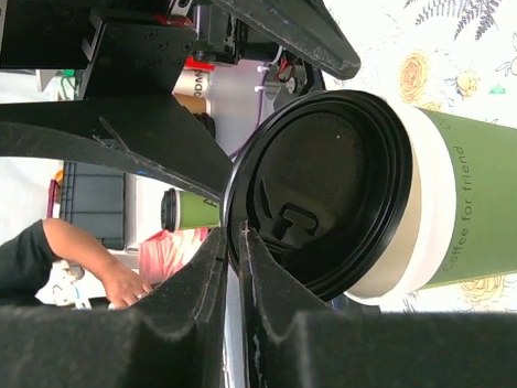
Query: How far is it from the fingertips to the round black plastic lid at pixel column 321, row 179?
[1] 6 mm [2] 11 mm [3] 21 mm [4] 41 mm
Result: [4] 41 mm
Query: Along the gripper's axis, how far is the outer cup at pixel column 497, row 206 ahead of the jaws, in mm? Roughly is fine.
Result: 14 mm
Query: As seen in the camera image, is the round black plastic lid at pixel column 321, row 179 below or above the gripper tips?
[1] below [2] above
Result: [2] above
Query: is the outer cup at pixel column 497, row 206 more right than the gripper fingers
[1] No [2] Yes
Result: [2] Yes
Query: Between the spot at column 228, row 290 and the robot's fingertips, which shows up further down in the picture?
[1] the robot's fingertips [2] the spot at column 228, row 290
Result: [2] the spot at column 228, row 290
